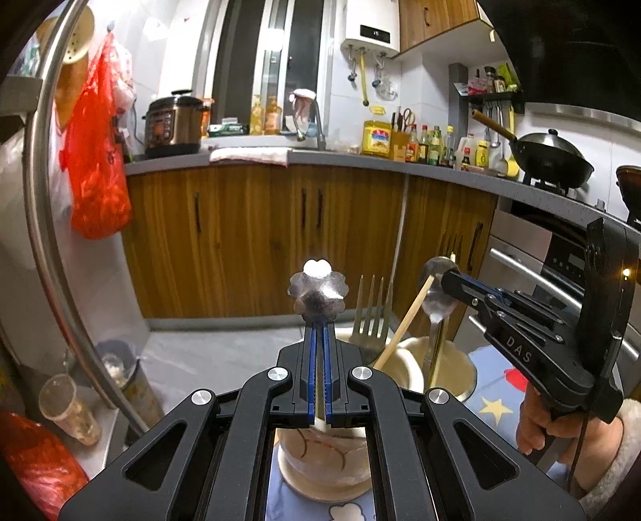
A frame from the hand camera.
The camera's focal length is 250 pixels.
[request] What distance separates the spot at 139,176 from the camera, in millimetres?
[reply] Around 693 millimetres.
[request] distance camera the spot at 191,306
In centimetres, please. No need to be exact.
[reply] Around 97 centimetres.
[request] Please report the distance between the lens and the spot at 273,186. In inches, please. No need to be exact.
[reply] Around 34 inches.
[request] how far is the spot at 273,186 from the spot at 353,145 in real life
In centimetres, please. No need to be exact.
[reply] Around 68 centimetres.
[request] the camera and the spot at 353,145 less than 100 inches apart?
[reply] Yes.
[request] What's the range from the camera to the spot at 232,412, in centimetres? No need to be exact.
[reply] Around 7 centimetres.
